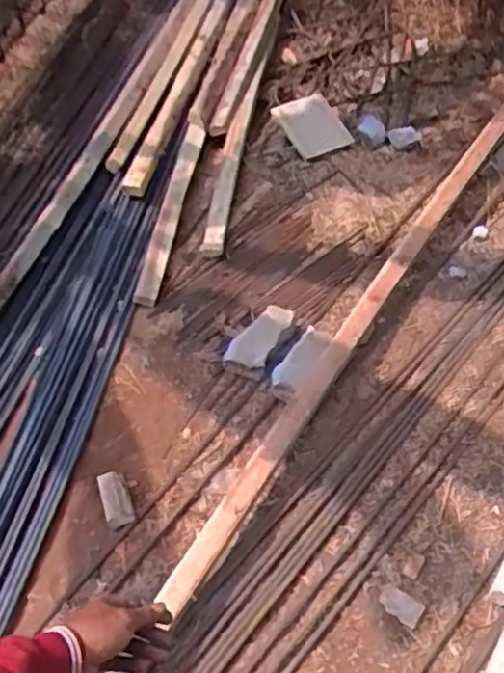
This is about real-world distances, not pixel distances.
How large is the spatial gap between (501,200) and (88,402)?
1.35 m

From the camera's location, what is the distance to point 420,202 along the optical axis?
201.9 centimetres

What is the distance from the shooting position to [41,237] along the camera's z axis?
1.85 metres

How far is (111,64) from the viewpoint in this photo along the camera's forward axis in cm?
226.7

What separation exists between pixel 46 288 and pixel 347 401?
833 mm

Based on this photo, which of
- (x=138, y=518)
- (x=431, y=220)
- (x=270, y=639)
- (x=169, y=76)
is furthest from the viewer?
(x=169, y=76)

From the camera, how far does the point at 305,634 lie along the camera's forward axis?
1.37m

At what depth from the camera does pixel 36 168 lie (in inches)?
78.49

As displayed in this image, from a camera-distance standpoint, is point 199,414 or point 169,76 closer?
point 199,414

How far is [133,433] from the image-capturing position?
65.67 inches

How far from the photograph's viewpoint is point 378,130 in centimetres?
224.1

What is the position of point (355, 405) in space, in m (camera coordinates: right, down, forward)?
(0.262, 0.176, 1.692)

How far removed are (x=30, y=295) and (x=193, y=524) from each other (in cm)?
72.1

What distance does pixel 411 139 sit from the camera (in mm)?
2236

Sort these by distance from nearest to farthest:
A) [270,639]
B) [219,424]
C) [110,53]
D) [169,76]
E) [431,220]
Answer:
[270,639], [219,424], [431,220], [169,76], [110,53]

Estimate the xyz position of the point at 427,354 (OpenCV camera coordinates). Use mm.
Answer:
(466, 48, 1768)

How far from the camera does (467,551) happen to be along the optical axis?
1454mm

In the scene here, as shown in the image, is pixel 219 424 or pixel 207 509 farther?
pixel 219 424

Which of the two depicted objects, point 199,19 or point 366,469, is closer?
point 366,469

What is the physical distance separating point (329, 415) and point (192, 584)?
22.47 inches

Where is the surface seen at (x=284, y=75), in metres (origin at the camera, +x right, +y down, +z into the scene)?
(0.108, -0.819, 2.231)

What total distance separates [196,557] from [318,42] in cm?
182.9

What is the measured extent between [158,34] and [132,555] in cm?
151.9
